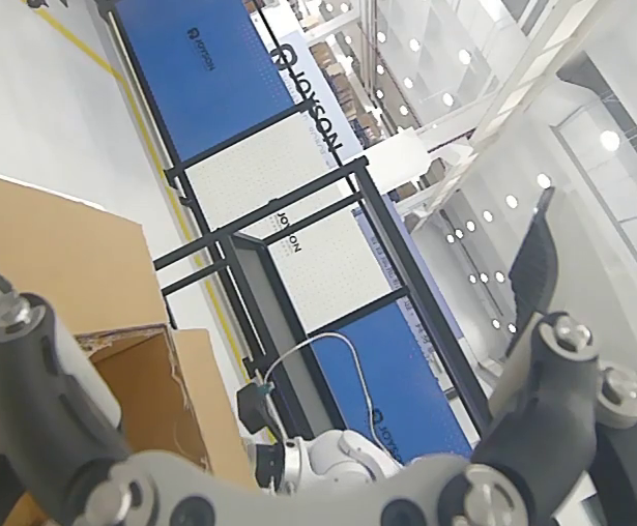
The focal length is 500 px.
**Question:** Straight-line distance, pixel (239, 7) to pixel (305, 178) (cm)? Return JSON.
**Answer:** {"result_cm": 137.6}

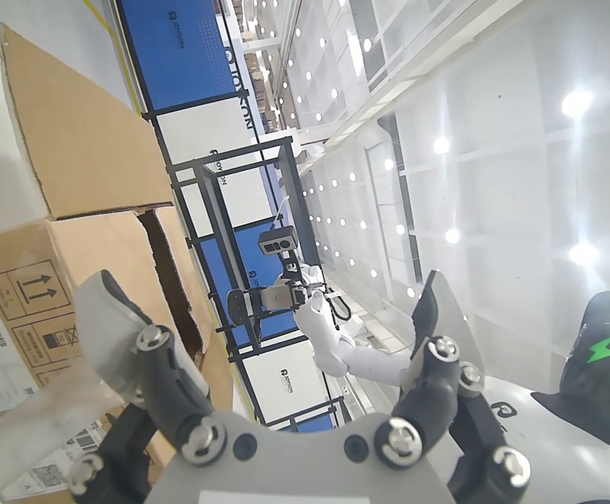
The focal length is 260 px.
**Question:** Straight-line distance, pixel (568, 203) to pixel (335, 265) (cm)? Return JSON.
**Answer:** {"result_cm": 522.0}

